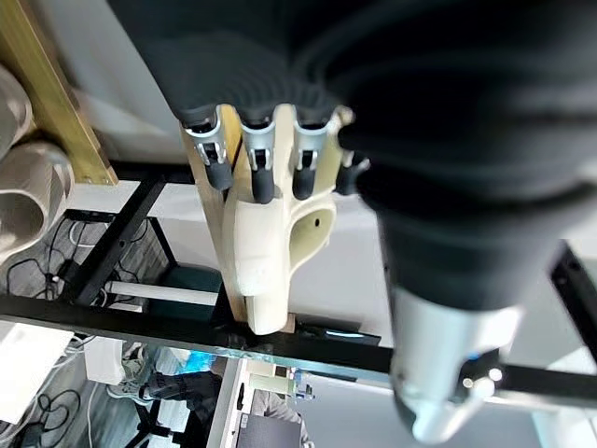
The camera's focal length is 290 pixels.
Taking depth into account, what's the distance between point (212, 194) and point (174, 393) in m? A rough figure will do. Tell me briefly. The distance is about 1.31 m.
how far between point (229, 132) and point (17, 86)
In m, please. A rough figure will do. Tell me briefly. Roughly 0.35 m in a straight line.
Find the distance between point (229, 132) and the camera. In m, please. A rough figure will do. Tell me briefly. I'd say 0.22 m.
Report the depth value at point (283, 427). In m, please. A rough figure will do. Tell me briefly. Maybe 0.98 m.
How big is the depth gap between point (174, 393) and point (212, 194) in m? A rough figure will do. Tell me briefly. Looks like 1.02 m.
